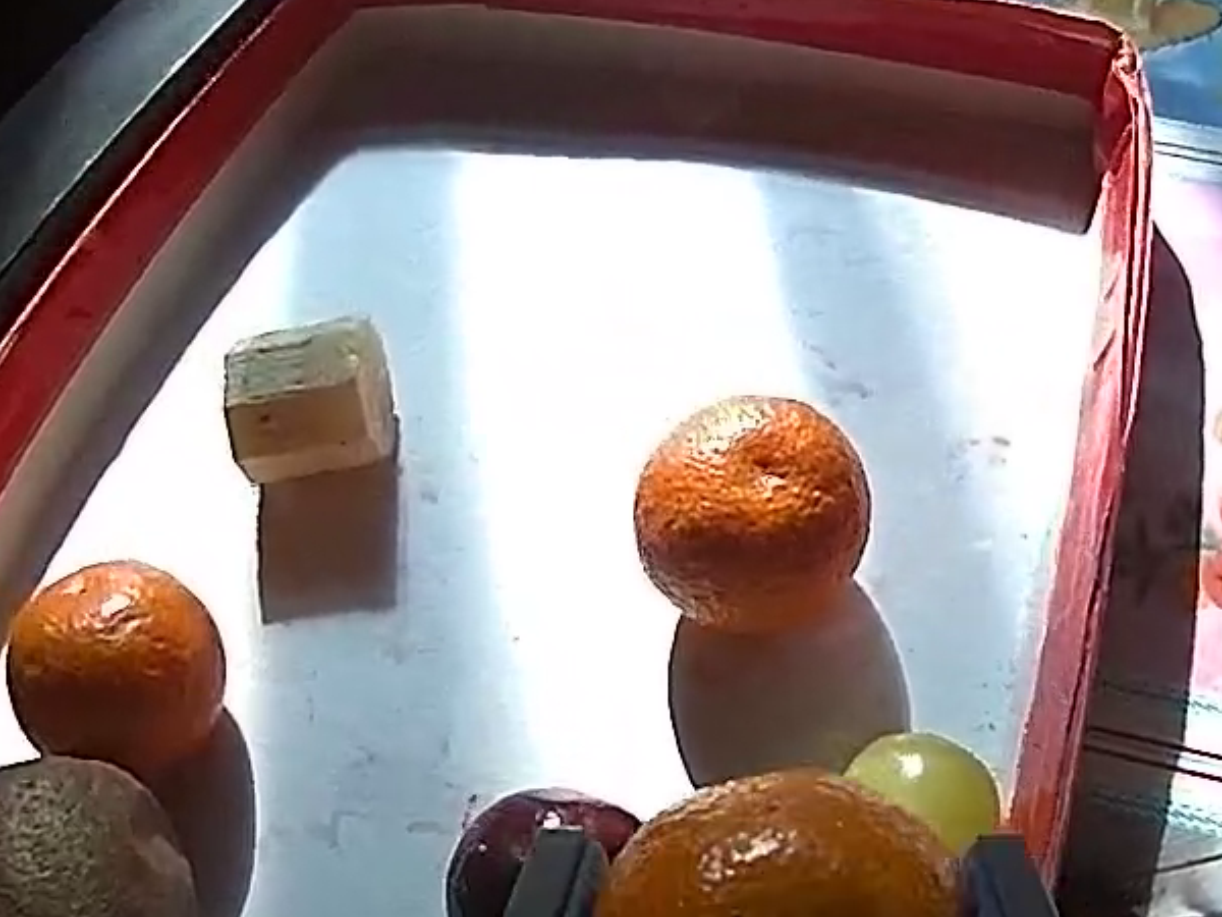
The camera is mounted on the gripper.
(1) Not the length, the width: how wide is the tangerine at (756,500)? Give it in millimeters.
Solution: 34 mm
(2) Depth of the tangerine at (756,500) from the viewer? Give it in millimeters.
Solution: 178 mm
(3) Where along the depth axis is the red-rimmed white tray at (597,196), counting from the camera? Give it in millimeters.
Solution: 261 mm
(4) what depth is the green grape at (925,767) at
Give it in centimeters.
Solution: 16.6 cm
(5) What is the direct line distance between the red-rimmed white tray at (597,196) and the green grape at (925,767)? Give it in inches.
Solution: 6.0 in
